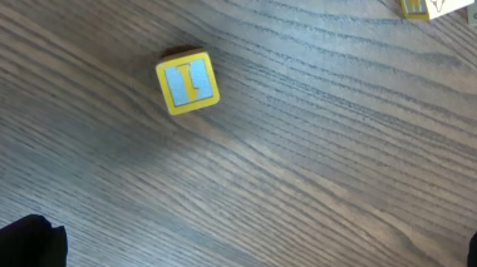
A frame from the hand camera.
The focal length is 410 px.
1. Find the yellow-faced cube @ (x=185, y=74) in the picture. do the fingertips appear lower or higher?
lower
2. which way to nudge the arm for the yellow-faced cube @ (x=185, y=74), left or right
left
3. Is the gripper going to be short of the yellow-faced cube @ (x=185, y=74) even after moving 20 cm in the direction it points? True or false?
false
